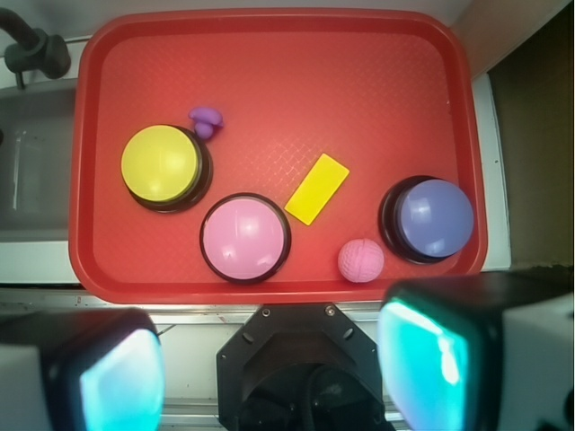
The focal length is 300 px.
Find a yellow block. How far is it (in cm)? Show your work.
Position in the image: (328, 174)
Edge pixels: (296, 217), (336, 162)
Size in the image = sqrt((336 - 296)**2 + (217 - 162)**2) = 68 px
Real size ~ 6.5 cm
Depth = focal length * real size / size in the image = 300 * 6.5 / 68 = 28.7 cm
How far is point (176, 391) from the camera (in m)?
0.29
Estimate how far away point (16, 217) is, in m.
0.31
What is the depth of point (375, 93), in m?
0.31
